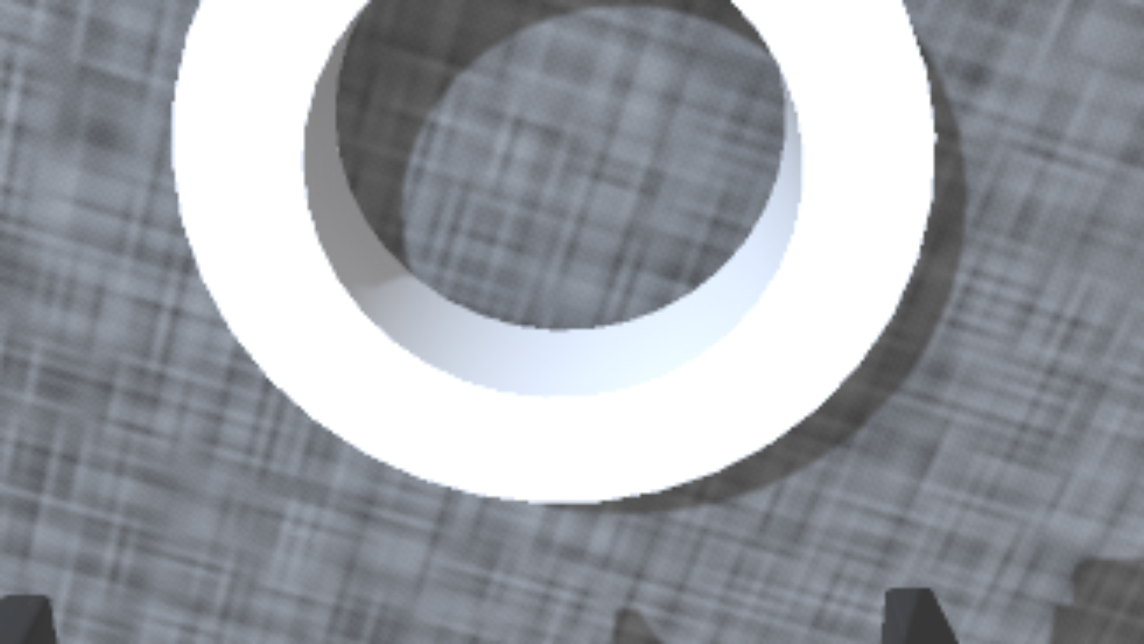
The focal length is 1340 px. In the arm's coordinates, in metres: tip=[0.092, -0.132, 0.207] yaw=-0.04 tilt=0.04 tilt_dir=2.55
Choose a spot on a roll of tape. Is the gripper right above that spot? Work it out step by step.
Roll of tape: pixel (463, 362)
Where the gripper would land: (544, 188)
Gap right in the picture ≈ -0.012 m
Gap up in the picture ≈ -0.025 m
Picture right, in the arm's axes = (cos(yaw), sin(yaw)) = (cos(-0.04), sin(-0.04)) = (0.999, -0.040)
Picture up, in the arm's axes = (-sin(yaw), cos(yaw)) = (0.040, 0.999)
Move = gap right × picture right + gap up × picture up = -0.012 × (0.999, -0.040) + (-0.025) × (0.040, 0.999) = (-0.013, -0.024) m
Goal = tip + move = (0.092, -0.132) + (-0.013, -0.024) = (0.079, -0.156) m
Length of the move = √((-0.013)² + (-0.024)²) = 0.027 m
Lined up (within 0.02 m)? 0.027 ≥ 0.02, so no
